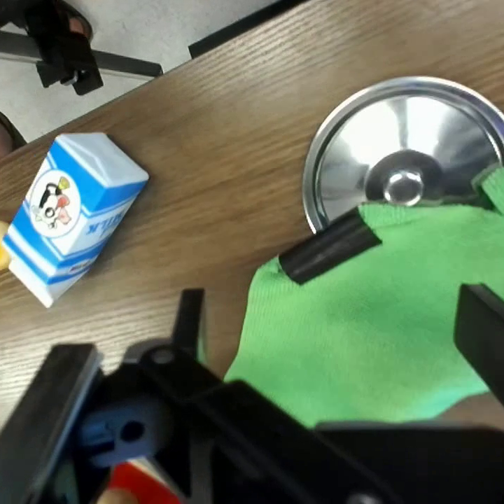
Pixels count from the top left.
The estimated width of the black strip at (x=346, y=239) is 1.9 centimeters.
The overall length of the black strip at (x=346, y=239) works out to 4.9 centimeters.
